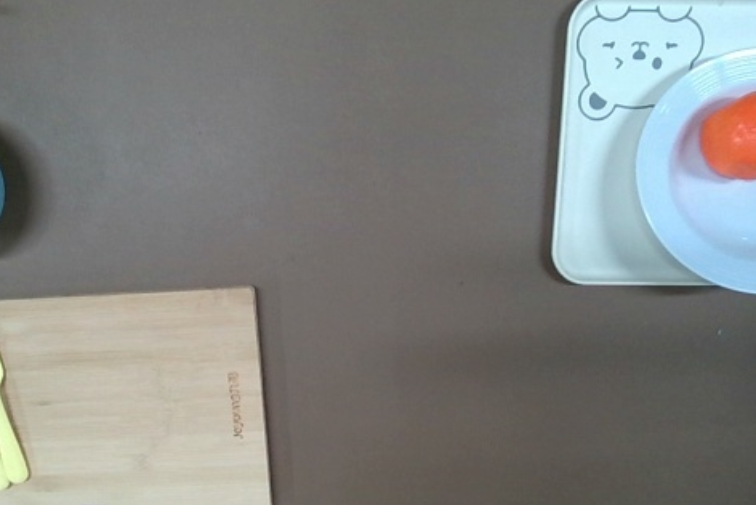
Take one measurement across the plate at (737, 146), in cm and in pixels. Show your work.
Physical size: about 21.9 cm
Edges: (737, 52), (737, 289)
Size in the image = 289 - 52 = 237 px
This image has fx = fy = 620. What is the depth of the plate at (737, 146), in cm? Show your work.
Distance = focal length * physical size / size in the image = 620 * 21.9 / 237 = 57.3 cm
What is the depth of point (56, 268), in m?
0.614
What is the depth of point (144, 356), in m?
0.617
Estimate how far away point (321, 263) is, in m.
0.610
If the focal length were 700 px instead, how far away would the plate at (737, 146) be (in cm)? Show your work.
Distance = focal length * physical size / size in the image = 700 * 21.9 / 237 = 64.7 cm
